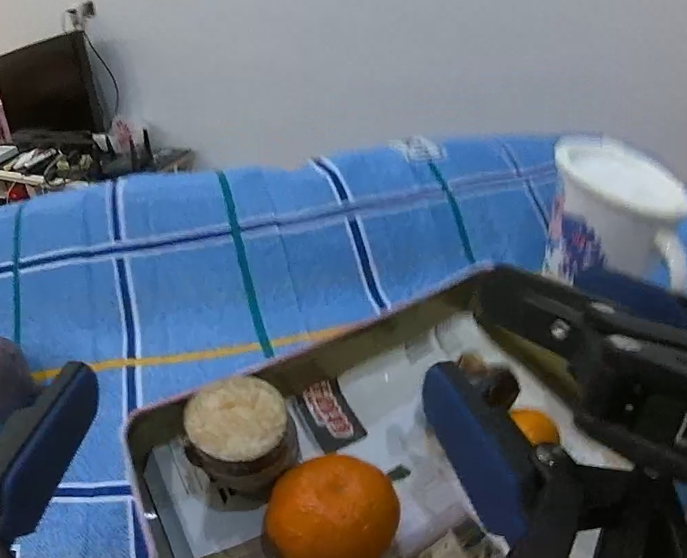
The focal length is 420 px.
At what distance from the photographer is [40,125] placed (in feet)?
4.734

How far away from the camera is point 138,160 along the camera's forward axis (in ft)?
4.217

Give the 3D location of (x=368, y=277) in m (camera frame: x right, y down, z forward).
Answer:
(0.016, -0.001, 0.273)

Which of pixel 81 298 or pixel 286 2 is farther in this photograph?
pixel 286 2

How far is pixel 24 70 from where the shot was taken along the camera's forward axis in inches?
50.22

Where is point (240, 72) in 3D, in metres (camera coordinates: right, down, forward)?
(-0.313, -0.668, 1.207)

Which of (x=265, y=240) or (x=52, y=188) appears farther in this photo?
(x=52, y=188)

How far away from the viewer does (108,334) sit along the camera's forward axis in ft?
0.736

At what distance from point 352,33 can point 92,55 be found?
1.084m

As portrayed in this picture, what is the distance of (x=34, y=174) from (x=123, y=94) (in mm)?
501

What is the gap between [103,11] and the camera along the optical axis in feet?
3.870

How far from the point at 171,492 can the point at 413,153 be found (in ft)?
0.898

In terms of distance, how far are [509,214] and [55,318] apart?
328 millimetres

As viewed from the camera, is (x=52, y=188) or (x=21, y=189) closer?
(x=52, y=188)

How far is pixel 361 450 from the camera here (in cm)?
18.2

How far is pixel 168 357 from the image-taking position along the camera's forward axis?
0.719 feet

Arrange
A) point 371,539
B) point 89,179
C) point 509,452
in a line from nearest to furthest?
point 509,452
point 371,539
point 89,179

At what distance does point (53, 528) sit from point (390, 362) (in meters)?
0.185

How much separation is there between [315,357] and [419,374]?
0.214 ft

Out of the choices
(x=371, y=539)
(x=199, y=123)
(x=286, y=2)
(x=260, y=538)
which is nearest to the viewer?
(x=371, y=539)

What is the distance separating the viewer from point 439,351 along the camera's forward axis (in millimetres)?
228

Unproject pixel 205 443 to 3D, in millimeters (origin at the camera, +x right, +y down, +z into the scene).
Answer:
(-45, 58, 131)

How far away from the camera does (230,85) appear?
1246 mm
